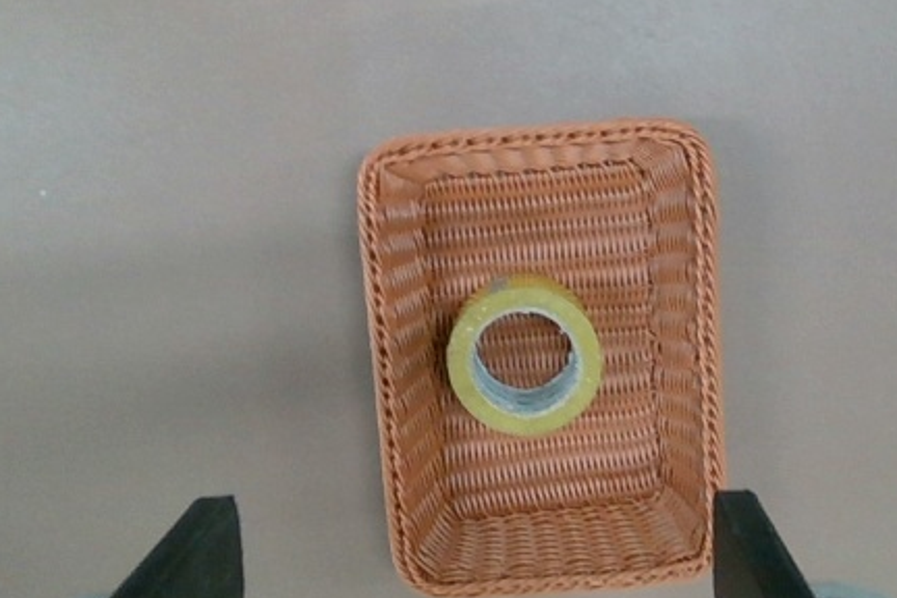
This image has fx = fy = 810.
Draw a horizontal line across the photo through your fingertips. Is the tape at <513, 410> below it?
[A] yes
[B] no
B
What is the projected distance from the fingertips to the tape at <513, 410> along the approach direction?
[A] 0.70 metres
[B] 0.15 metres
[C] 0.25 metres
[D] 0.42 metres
D
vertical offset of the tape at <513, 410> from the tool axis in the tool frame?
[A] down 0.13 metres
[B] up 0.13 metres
A
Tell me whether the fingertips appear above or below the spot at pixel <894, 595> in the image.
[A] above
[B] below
A
